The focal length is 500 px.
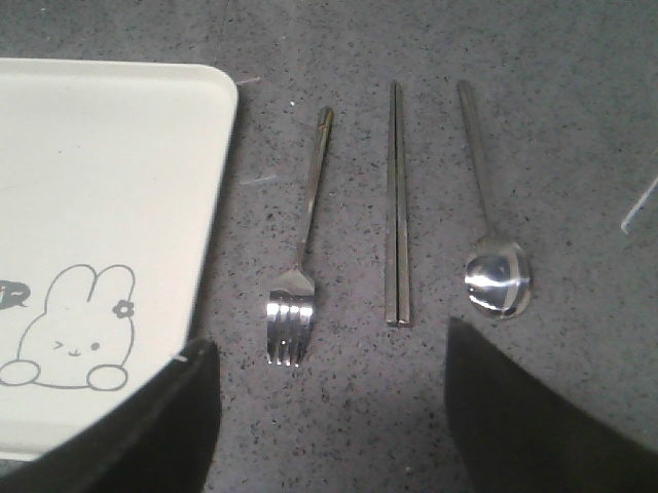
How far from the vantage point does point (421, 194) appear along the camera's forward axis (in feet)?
1.052

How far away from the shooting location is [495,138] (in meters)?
0.345

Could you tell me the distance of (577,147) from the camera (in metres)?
0.339

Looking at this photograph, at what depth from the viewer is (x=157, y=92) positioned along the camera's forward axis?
1.212 feet

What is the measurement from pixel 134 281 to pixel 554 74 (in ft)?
1.069

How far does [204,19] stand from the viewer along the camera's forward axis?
0.420 metres

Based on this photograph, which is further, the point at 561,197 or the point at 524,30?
the point at 524,30

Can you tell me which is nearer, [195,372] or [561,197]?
[195,372]

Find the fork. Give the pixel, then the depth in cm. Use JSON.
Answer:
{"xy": [299, 267], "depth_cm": 29.2}

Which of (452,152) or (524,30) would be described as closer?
(452,152)

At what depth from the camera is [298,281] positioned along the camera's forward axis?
0.923 feet

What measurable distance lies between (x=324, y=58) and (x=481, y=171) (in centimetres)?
15.4

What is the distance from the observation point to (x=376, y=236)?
0.305 m

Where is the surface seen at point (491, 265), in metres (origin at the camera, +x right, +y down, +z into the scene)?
(0.095, 0.018, 0.291)

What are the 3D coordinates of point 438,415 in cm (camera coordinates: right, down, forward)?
(5.5, 8.9, 24.9)

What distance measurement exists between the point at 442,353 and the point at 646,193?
172 mm

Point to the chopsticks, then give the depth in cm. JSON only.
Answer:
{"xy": [398, 205], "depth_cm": 31.4}

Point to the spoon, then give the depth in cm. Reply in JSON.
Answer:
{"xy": [492, 248], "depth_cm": 29.7}

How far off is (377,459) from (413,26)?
1.072 feet

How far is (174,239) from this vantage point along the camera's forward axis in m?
0.302
